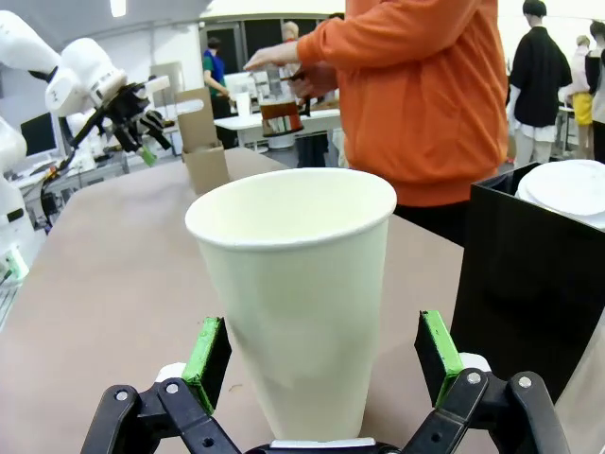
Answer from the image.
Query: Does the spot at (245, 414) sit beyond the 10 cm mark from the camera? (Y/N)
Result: Y.
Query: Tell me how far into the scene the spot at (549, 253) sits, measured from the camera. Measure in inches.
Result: 6.4
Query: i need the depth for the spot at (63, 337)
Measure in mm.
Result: 309
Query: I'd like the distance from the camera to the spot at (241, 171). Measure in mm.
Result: 837
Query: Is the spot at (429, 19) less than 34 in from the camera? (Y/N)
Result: Y.
